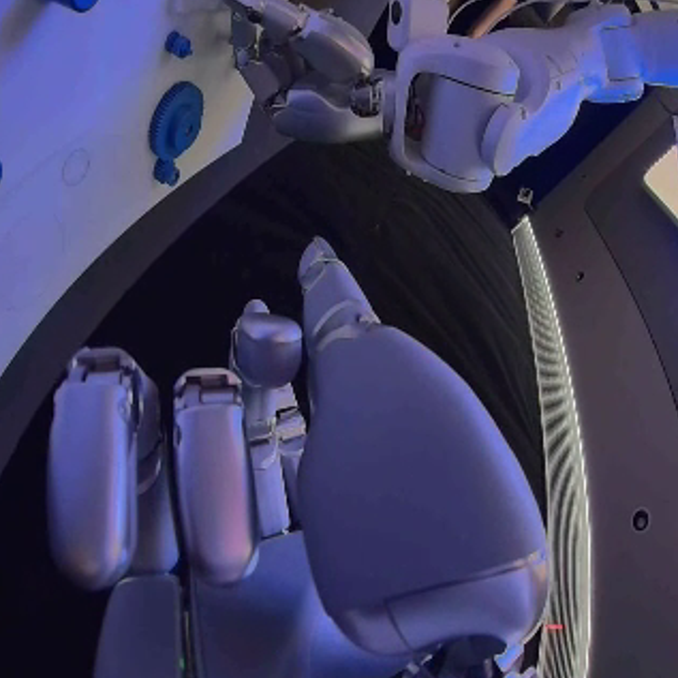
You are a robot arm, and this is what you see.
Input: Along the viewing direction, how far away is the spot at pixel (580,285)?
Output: Close to 163.2cm.
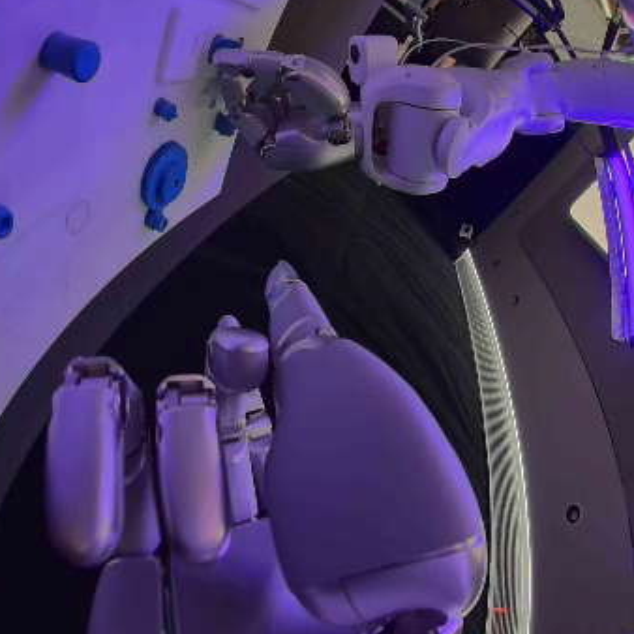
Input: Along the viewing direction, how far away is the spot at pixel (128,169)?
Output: Close to 17.3cm.
